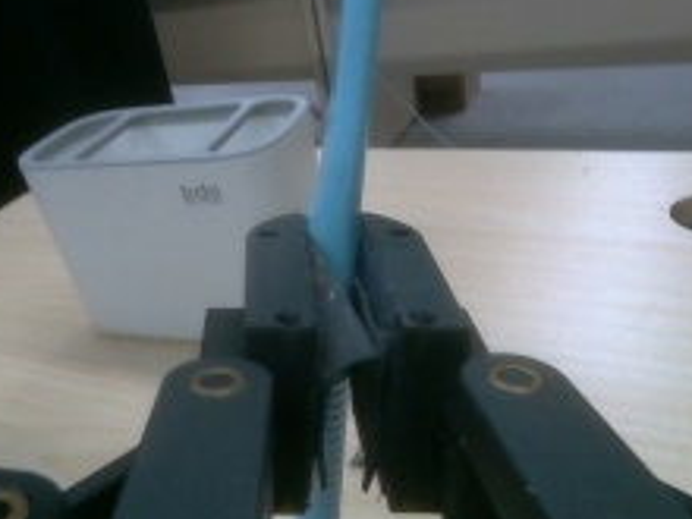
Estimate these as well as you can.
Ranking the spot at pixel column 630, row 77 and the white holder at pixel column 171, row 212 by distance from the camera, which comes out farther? spot at pixel column 630, row 77
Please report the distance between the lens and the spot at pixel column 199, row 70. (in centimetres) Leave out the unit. 188.5
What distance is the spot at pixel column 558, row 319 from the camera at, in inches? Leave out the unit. 13.7
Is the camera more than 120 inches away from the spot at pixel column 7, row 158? No
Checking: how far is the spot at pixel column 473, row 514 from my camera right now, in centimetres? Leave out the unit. 7.5
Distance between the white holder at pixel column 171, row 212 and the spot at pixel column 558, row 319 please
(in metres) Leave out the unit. 0.194
